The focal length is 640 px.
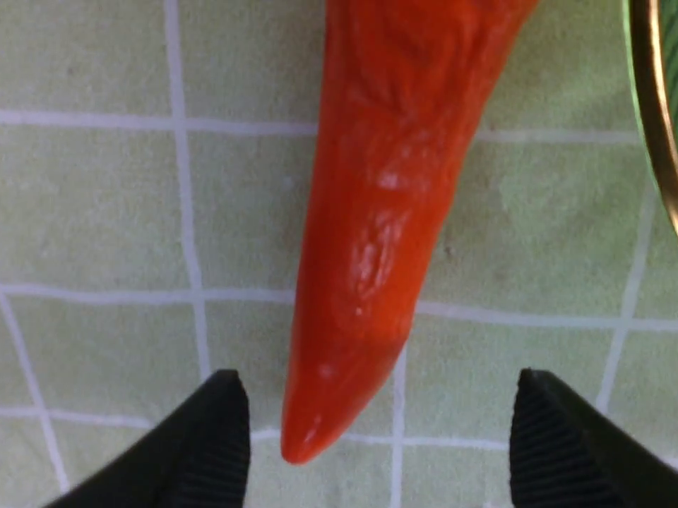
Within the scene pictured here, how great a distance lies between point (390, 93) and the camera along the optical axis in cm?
9.6

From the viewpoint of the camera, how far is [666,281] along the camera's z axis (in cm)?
13.1

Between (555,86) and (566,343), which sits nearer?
(555,86)

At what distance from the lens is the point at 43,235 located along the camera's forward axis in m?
0.148

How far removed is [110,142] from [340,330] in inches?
2.51

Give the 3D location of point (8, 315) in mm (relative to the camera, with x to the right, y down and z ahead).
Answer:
(-81, 15, 160)

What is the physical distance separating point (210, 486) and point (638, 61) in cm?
8.6

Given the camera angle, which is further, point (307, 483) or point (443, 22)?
point (307, 483)

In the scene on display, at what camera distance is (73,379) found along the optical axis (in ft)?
0.544

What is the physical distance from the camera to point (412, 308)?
121mm

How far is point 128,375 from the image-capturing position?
16.3cm

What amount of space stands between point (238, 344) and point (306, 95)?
6.2 centimetres

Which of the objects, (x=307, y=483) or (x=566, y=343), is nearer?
(x=566, y=343)

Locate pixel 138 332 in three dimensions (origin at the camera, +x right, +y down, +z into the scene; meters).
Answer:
(-0.048, 0.019, 0.156)

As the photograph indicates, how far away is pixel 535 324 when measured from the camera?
5.48 inches

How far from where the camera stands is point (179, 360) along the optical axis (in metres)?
0.158

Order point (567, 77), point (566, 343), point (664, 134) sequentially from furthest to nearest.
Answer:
point (566, 343)
point (567, 77)
point (664, 134)

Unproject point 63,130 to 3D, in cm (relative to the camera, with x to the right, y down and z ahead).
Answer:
(-5.7, -2.6, 13.7)

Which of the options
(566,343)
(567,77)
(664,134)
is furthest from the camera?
(566,343)

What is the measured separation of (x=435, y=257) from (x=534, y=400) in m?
0.043

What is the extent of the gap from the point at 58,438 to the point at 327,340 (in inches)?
3.90

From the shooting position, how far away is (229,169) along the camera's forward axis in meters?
0.135

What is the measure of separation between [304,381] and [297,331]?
0.033 ft
